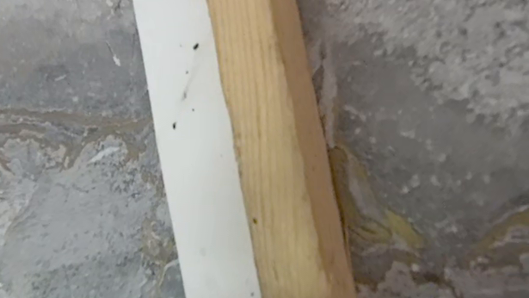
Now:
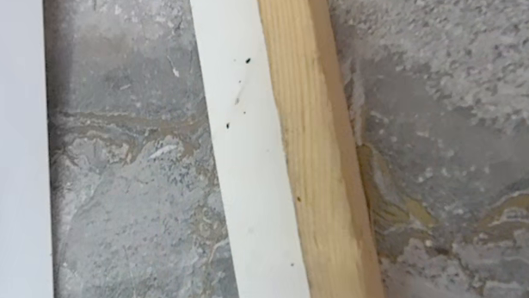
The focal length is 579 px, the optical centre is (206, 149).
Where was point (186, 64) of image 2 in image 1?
[127, 50]
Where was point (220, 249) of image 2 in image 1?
[171, 270]
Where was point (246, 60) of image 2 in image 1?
[193, 46]
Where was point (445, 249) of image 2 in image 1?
[435, 275]
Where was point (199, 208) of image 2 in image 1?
[146, 222]
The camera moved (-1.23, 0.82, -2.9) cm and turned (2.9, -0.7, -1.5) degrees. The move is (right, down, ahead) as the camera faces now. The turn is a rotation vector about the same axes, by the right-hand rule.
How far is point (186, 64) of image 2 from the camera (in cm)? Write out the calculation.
In image 1: (127, 50)
Lens distortion: small, but non-square pixels can throw off triangulation
Depth: about 18.8 cm
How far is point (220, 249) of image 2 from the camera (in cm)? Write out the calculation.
In image 1: (171, 270)
Lens distortion: small, but non-square pixels can throw off triangulation
Depth: about 17.8 cm
